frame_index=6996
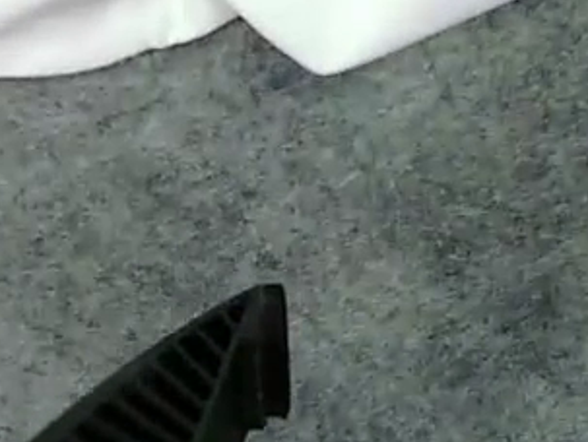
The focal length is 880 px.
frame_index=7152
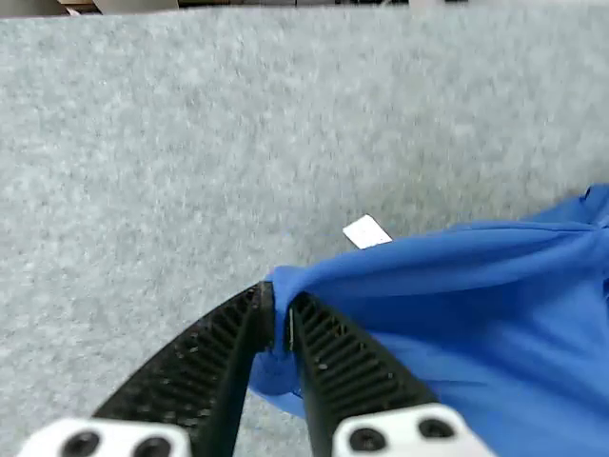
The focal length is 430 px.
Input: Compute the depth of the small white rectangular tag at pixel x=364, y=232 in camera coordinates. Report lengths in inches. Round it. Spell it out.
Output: Eleven inches.
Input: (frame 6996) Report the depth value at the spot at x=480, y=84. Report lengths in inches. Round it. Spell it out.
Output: Six inches.
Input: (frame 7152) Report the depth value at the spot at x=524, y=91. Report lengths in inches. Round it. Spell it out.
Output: Twelve inches.
